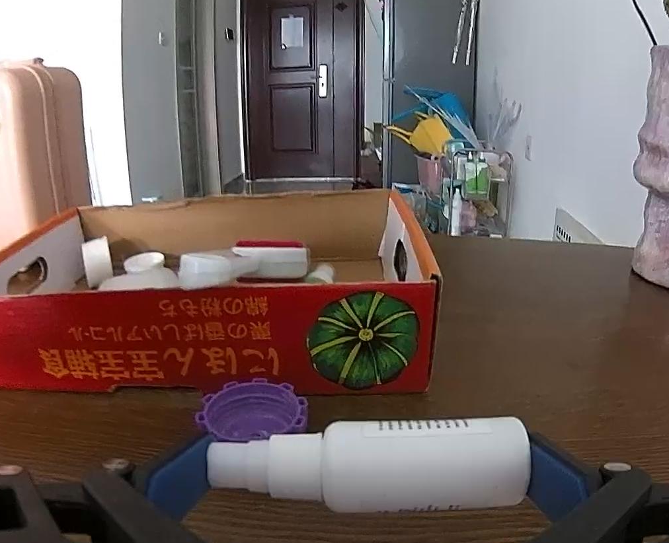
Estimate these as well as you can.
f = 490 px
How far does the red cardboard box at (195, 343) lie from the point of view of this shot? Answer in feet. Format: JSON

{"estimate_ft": 0.8}

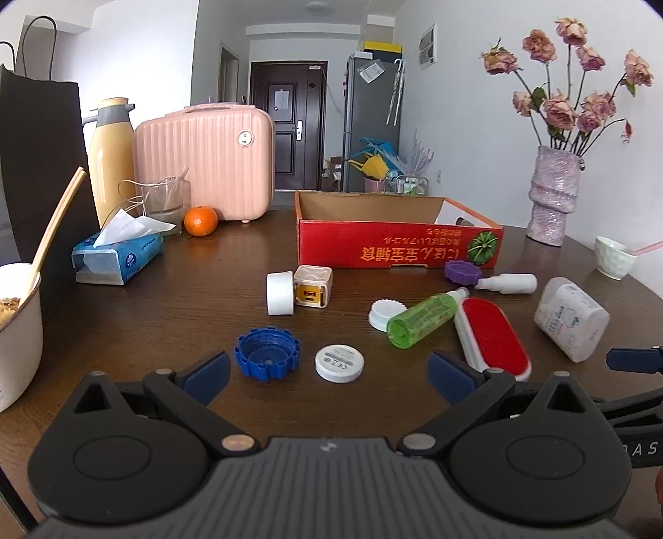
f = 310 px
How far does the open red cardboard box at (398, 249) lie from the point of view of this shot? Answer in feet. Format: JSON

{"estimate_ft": 1.4}

